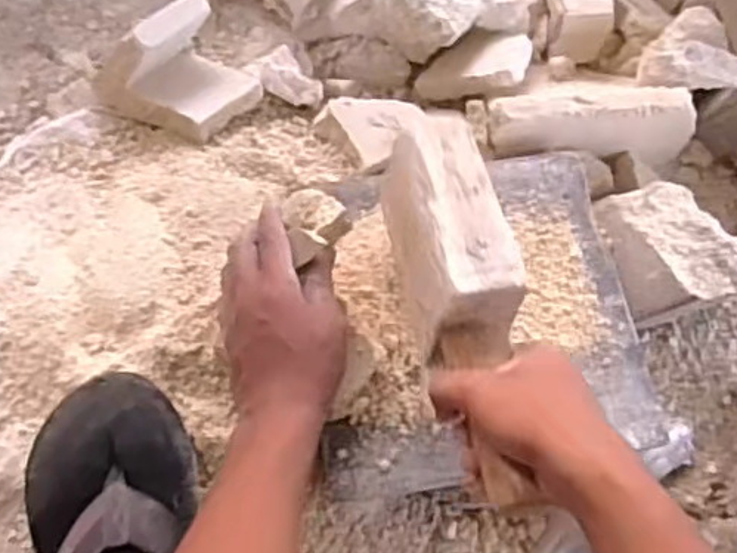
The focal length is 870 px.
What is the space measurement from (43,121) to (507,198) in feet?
1.296

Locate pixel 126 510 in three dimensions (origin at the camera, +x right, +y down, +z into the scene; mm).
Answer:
(-148, 143, 543)

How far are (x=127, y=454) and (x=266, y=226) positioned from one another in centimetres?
16.9

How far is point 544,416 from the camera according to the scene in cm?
45.7

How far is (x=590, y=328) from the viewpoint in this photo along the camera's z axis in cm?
65.5

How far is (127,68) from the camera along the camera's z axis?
0.701 m

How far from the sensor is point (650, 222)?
0.679m

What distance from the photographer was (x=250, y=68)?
75.2cm

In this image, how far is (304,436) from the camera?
500mm

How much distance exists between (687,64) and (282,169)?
13.62 inches

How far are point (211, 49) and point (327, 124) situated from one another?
0.144 m

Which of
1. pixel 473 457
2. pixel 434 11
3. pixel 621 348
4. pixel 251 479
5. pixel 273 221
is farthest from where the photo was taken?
pixel 434 11

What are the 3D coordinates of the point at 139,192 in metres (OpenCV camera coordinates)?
(-0.177, -0.065, 0.682)

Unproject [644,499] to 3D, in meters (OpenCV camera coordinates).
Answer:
(0.132, 0.106, 0.414)

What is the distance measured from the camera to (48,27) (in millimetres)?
805

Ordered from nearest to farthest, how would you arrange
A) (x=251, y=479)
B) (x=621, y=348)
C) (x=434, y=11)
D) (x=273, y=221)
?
(x=251, y=479) → (x=273, y=221) → (x=621, y=348) → (x=434, y=11)

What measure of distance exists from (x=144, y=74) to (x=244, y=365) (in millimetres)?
290

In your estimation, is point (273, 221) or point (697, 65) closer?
point (273, 221)

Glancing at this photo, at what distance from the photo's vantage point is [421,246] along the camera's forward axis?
0.549m

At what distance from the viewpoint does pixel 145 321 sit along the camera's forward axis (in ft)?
2.015

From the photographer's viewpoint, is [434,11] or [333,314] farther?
[434,11]

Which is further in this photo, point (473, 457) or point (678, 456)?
point (678, 456)

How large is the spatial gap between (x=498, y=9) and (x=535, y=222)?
198 millimetres
